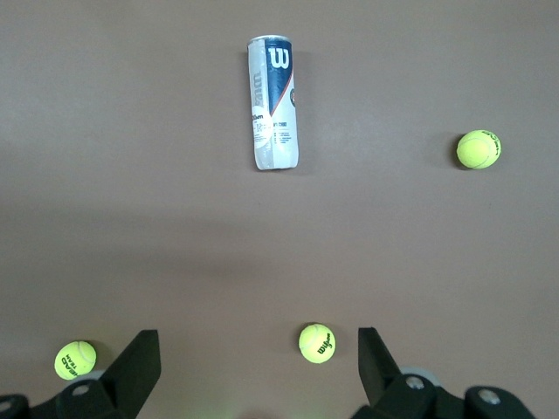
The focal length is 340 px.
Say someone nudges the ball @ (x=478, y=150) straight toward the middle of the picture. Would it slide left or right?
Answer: Left.
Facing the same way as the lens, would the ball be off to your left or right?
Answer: Right.
